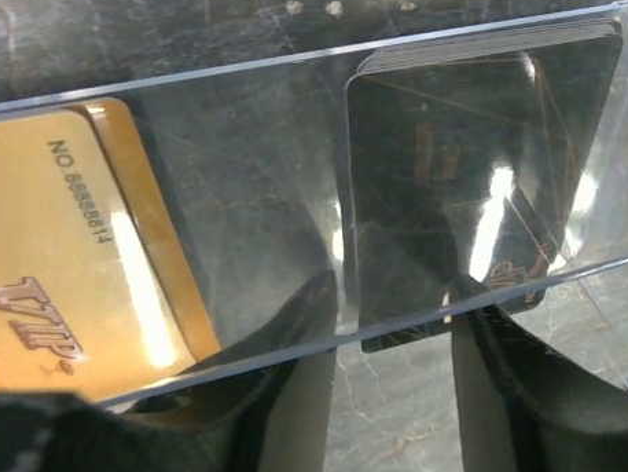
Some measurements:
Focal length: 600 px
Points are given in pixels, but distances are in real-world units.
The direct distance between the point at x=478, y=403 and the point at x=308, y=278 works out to 5.2 centimetres.
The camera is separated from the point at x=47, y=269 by 12.5 centimetres.
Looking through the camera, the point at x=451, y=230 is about 14.0 centimetres away.
